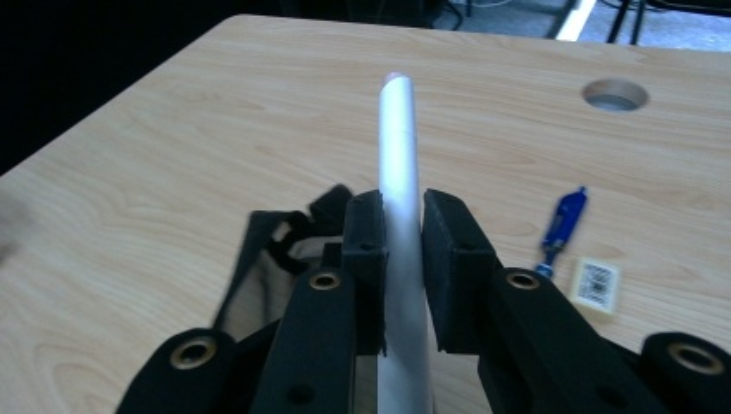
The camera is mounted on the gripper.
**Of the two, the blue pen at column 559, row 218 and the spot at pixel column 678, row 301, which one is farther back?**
Of the blue pen at column 559, row 218 and the spot at pixel column 678, row 301, the one with the larger depth is the blue pen at column 559, row 218.

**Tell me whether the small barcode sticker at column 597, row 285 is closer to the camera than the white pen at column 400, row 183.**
No.

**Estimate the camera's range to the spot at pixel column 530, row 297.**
The spot at pixel column 530, row 297 has a depth from the camera of 66 mm.

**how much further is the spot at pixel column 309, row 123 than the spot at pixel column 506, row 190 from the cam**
The range offset of the spot at pixel column 309, row 123 beyond the spot at pixel column 506, row 190 is 98 mm.

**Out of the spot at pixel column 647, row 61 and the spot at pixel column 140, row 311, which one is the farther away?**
Measured from the camera, the farther of the spot at pixel column 647, row 61 and the spot at pixel column 140, row 311 is the spot at pixel column 647, row 61.

